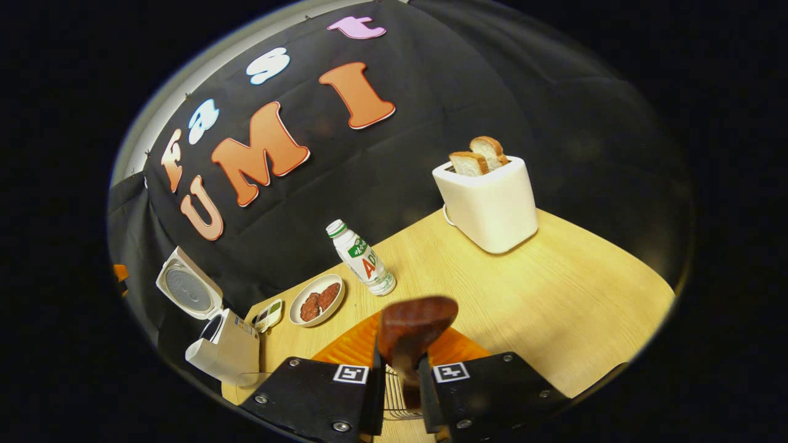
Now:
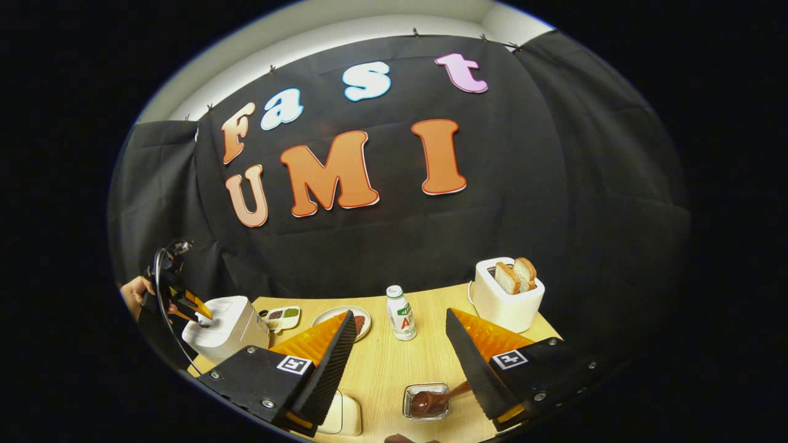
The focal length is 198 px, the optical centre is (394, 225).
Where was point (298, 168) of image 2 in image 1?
[229, 160]
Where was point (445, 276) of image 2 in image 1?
[415, 209]
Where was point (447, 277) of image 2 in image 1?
[418, 210]
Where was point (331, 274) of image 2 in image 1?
[301, 252]
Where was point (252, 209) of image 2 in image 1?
[209, 221]
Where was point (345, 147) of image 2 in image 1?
[262, 122]
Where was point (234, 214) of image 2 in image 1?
[198, 234]
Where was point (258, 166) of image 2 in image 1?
[198, 177]
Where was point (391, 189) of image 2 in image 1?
[318, 138]
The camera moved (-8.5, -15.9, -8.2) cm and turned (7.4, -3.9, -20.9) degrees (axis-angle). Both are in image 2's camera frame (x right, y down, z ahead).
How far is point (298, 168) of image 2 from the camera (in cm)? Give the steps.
Match in image 1: (229, 160)
Lens distortion: too large to triangulate
Estimated depth ≈ 67.6 cm
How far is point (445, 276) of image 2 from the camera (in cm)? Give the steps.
Match in image 1: (415, 209)
Lens distortion: too large to triangulate
Estimated depth ≈ 80.1 cm
